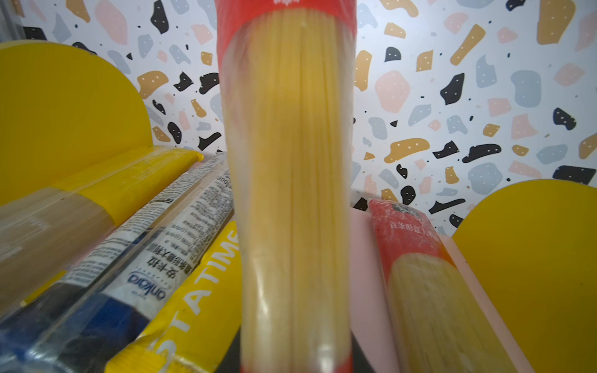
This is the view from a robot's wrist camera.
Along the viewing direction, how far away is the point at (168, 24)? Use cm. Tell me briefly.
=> The point at (168, 24) sits about 35.6 cm away.
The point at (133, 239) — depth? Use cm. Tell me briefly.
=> Roughly 16.3 cm from the viewpoint.
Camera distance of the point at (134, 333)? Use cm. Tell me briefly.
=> It's roughly 12.7 cm from the lens.
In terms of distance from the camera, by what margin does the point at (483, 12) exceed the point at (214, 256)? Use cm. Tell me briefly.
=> Looks like 12.8 cm.
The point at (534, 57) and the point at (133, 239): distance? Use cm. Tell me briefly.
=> 53.3 cm or so.
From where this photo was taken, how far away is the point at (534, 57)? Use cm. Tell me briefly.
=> Depth: 29.9 cm.
